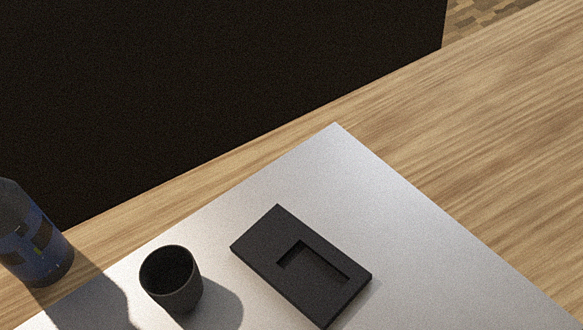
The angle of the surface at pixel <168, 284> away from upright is 90 degrees.
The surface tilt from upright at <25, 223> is 0 degrees.
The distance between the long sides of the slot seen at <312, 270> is 1.3 inches.
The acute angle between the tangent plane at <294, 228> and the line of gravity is 90 degrees.
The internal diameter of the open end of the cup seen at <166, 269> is 1.8 inches.
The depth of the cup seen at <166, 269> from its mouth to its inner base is 1.3 inches.
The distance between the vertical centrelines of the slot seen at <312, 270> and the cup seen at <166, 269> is 4.8 inches.
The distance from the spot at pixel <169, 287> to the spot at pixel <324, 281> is 5.5 inches.
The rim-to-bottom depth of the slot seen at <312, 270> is 0.3 inches.
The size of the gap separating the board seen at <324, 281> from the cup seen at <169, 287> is 1.4 inches.
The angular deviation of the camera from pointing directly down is 40 degrees.
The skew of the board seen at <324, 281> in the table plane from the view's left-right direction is 44 degrees.
